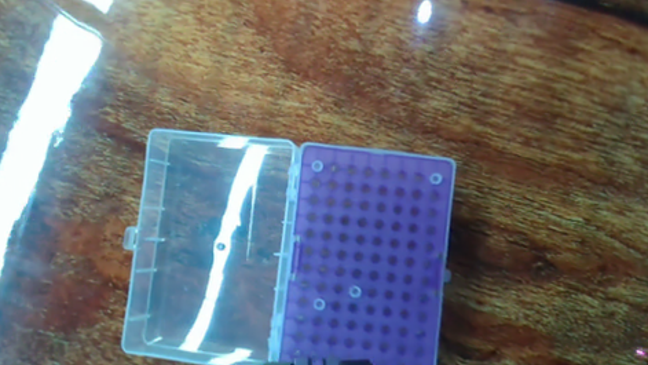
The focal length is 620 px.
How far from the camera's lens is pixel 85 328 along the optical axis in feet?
1.204

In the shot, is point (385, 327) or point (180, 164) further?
point (180, 164)

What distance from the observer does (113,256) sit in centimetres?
37.0

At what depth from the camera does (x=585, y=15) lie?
1.234 ft

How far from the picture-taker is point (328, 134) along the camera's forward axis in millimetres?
374

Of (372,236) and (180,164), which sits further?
(180,164)

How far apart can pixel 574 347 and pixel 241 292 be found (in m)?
0.198

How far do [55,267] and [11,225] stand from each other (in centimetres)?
3.7

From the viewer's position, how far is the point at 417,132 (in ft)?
1.223

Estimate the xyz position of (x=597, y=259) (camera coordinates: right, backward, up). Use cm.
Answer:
(16.1, -36.5, -4.5)

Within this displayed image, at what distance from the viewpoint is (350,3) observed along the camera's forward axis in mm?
379

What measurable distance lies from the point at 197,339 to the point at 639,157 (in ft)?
0.927

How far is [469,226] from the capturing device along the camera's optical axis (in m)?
0.368

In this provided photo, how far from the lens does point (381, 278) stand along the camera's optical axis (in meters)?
0.321

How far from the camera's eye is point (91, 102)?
377mm

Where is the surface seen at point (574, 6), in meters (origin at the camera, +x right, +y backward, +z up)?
(0.150, -0.377, 0.106)

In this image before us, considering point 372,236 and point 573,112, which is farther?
point 573,112

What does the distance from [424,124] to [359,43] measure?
6.3 cm

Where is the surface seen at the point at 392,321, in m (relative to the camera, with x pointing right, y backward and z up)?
(0.036, -0.319, -0.072)

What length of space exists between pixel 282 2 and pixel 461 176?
15.1cm

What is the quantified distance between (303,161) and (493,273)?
134 millimetres
